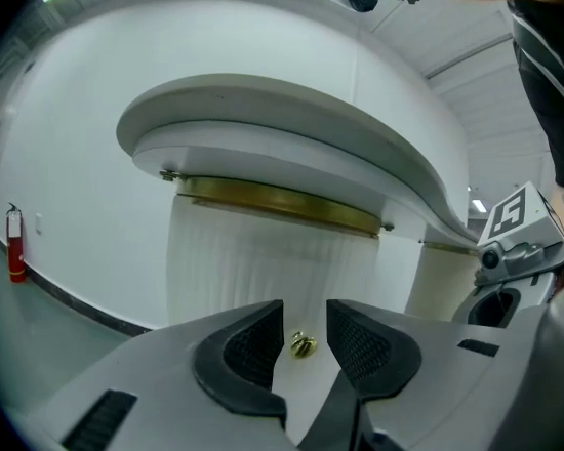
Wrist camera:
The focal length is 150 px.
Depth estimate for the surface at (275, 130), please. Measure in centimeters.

9.2 cm

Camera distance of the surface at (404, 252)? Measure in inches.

31.9 in

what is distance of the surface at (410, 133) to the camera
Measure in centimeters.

81.1 cm

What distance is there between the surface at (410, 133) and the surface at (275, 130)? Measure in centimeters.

133.7 cm

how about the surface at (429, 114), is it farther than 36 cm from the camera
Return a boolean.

true

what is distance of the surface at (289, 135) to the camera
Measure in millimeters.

83 mm

